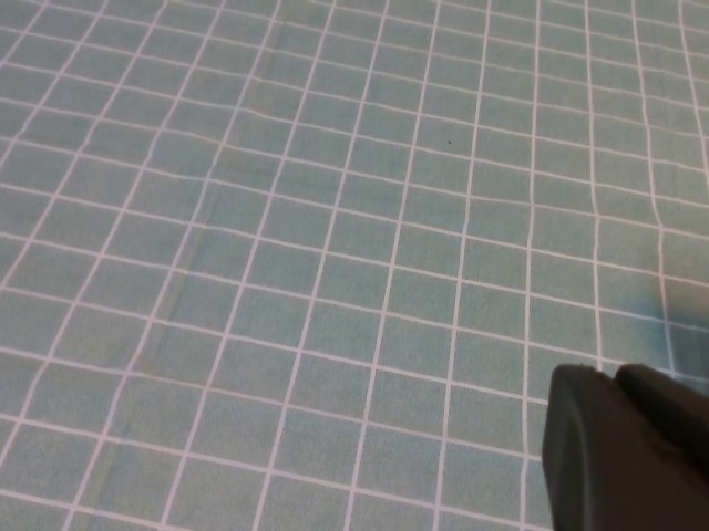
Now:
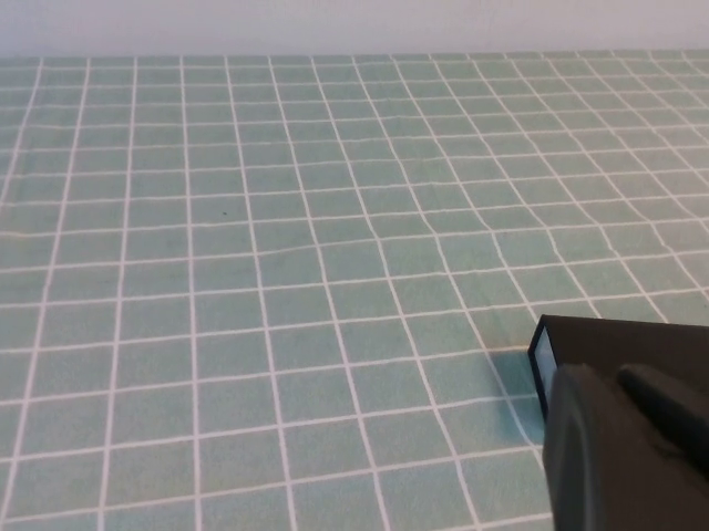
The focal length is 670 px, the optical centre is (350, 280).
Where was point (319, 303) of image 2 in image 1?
[517, 269]
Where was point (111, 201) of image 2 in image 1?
[347, 100]
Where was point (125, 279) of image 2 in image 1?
[344, 189]
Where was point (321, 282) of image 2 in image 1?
[525, 246]
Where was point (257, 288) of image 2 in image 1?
[461, 234]
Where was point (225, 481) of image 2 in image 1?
[390, 417]
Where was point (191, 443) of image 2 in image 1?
[368, 370]
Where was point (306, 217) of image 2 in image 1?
[529, 168]
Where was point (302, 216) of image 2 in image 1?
[527, 166]
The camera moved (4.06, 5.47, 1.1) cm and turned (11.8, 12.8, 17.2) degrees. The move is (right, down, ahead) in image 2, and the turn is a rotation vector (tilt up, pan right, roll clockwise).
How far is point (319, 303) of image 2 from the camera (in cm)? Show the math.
Match in image 1: (517, 269)
Lens distortion: small
With the camera's turn undone = (517, 269) rotated by (-11.8, -12.8, -17.2) degrees = (377, 379)
Shift in y = 379 − 303 = 76 px
Pixels from centre = 379 − 280 = 99 px
Depth = (focal length × move down − pixels from centre × move ahead) ÷ shift = (670 × 5.47 − 99 × 1.1) ÷ 76 = (3664.9 − 108.9) ÷ 76 = 3556 ÷ 76 = 46.8 cm
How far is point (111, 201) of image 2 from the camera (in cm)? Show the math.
Match in image 1: (347, 100)
Lens distortion: small
With the camera's turn undone = (347, 100) rotated by (-11.8, -12.8, -17.2) degrees = (166, 268)
Shift in y = 268 − 201 = 67 px
Pixels from centre = 268 − 280 = -12 px
Depth = (focal length × move down − pixels from centre × move ahead) ÷ shift = (670 × 5.47 − (-12) × 1.1) ÷ 67 = (3664.9 − (-13.2)) ÷ 67 = 3678.1 ÷ 67 = 54.9 cm
